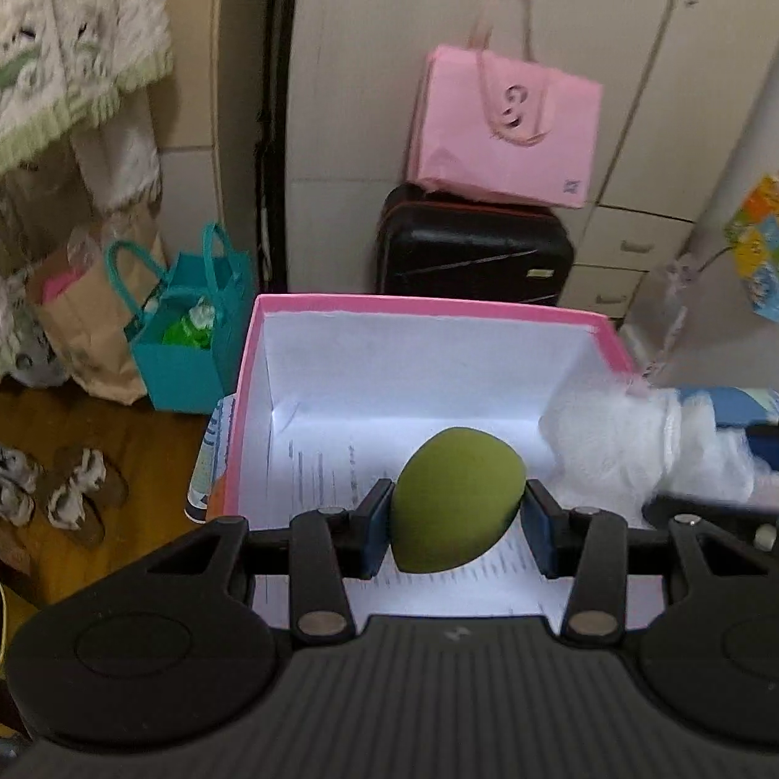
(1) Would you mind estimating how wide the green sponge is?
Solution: 35 mm
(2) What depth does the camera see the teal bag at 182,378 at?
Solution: 735 mm
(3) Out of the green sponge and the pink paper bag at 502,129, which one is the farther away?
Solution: the pink paper bag
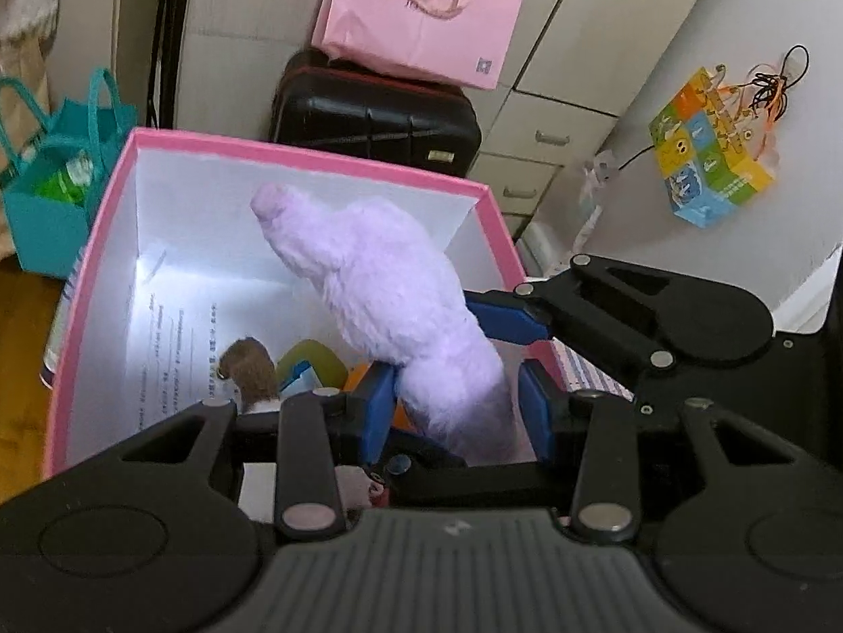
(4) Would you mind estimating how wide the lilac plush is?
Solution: 37 mm
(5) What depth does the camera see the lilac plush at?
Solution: 135 mm
